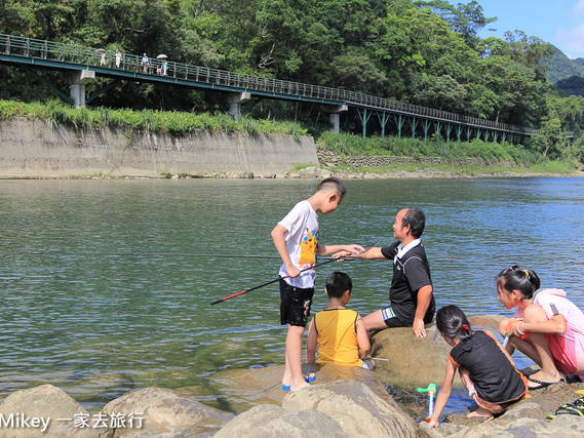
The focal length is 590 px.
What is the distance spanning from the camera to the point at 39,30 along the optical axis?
38.2 meters

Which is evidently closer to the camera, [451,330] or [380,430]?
[380,430]

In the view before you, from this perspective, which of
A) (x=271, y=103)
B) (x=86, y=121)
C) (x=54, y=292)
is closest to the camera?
(x=54, y=292)

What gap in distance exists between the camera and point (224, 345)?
6.15 metres

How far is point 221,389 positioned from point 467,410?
2.04 meters

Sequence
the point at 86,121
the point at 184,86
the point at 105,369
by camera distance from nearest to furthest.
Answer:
the point at 105,369
the point at 86,121
the point at 184,86

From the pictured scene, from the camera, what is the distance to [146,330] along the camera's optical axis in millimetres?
6535

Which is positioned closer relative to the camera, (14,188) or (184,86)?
(14,188)

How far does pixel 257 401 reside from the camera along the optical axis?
188 inches

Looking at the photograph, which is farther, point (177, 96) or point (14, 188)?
point (177, 96)

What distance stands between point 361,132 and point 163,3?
97.3 ft

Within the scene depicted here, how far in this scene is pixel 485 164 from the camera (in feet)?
240

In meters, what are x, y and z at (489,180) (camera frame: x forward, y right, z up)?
(53.49, 17.70, 3.51)

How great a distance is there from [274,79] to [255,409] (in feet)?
148

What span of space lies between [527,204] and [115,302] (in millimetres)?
21622

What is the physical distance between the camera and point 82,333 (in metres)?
6.35

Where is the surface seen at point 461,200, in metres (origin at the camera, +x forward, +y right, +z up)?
(26.70, 7.60, 0.83)

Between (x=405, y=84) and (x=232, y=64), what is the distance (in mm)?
27114

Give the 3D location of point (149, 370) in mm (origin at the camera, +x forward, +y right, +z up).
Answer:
(5370, -1302, -1386)

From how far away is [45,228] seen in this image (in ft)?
43.8

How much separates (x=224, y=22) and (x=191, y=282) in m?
49.8

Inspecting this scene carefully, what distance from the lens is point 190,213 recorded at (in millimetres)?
17132

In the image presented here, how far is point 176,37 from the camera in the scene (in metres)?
42.2
